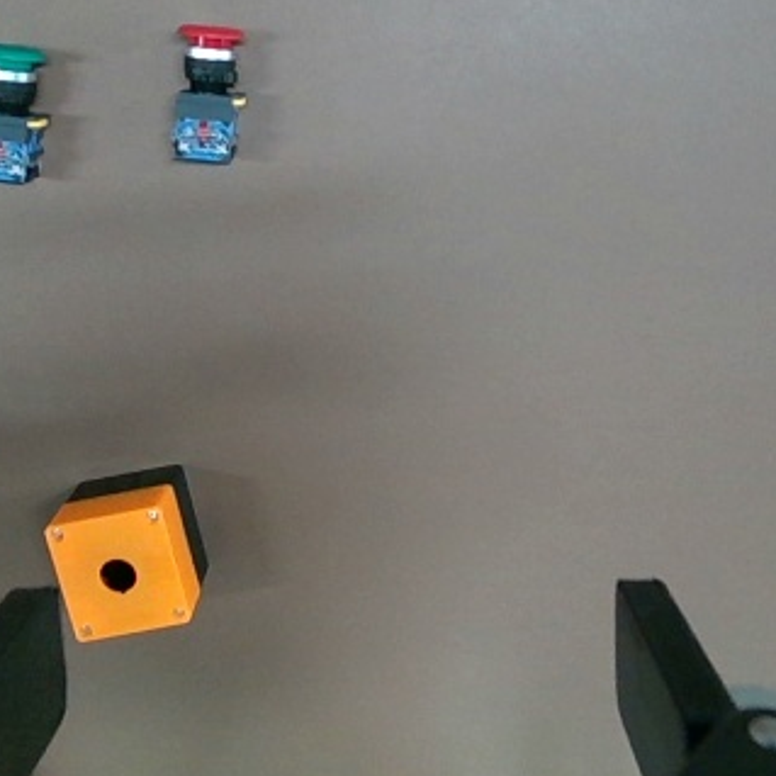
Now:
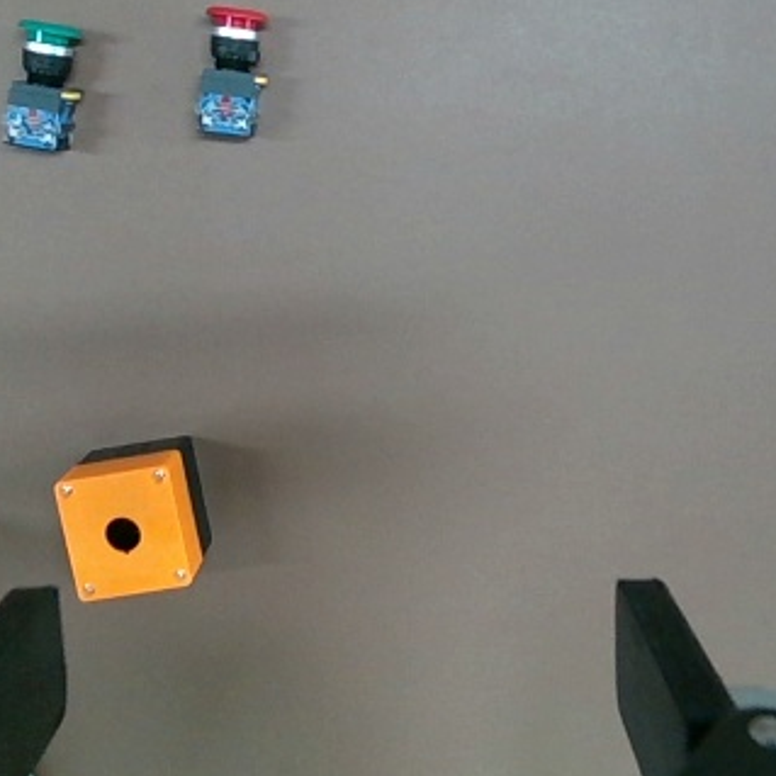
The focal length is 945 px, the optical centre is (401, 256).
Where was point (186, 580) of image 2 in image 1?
[184, 616]
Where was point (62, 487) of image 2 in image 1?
[52, 531]
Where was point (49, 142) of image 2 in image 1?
[17, 173]
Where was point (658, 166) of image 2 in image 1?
[656, 177]
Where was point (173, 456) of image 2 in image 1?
[166, 492]
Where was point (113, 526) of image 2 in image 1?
[107, 568]
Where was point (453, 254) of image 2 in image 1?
[446, 273]
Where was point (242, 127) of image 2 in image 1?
[221, 152]
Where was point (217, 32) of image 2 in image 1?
[191, 53]
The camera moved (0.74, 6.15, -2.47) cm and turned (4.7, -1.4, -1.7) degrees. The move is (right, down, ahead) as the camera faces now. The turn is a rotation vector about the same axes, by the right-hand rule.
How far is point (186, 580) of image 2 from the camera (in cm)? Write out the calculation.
Same point in image 1: (184, 616)
Lens distortion: small
Without the rotation = (184, 616) rotated by (-4.7, 1.4, 1.7) degrees = (189, 699)
Disparity in y = 699 − 580 = 119 px
Pixels from centre = 699 − 256 = 443 px
Depth = (focal length × move down − pixels from centre × move ahead) / disparity = (945 × 6.15 − 443 × (-2.47)) / 119 = (5811.75 − (-1094.21)) / 119 = 6905.96 / 119 = 58.0 cm
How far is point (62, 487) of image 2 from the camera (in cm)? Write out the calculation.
Same point in image 1: (52, 531)
Lens distortion: small
Without the rotation = (52, 531) rotated by (-4.7, 1.4, 1.7) degrees = (60, 604)
Disparity in y = 604 − 487 = 117 px
Pixels from centre = 604 − 256 = 348 px
Depth = (focal length × move down − pixels from centre × move ahead) / disparity = (945 × 6.15 − 348 × (-2.47)) / 117 = (5811.75 − (-859.56)) / 117 = 6671.31 / 117 = 57.0 cm
